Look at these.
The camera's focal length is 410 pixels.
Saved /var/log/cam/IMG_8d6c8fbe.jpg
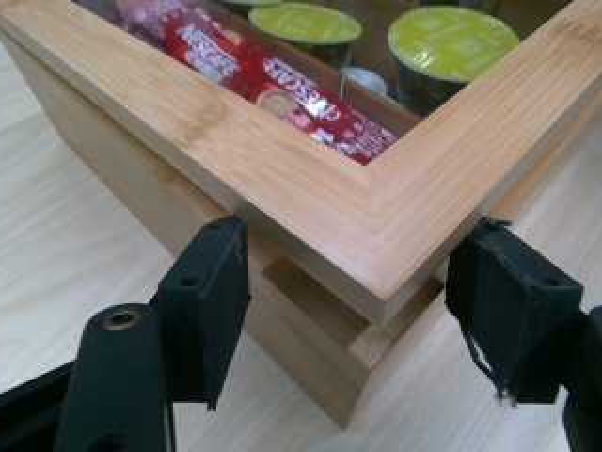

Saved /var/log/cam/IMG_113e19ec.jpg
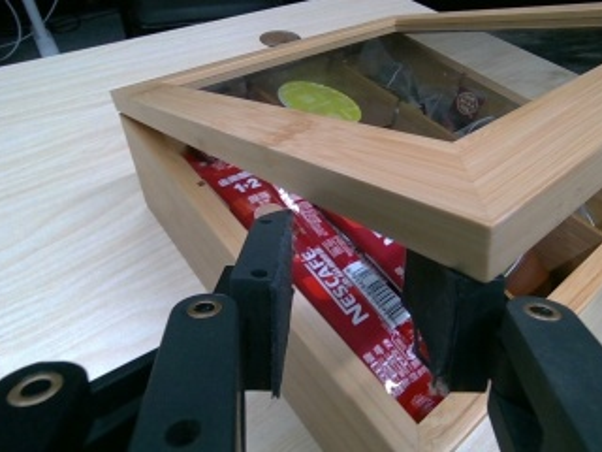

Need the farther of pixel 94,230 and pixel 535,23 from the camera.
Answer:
pixel 94,230
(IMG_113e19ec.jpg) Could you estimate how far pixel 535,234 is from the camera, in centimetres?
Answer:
7.0 centimeters
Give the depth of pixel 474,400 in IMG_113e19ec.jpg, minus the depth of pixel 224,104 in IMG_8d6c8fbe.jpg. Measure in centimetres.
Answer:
3.1 centimeters
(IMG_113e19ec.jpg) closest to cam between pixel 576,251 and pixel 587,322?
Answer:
pixel 576,251
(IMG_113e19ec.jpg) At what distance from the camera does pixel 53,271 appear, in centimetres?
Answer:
24.8 centimeters
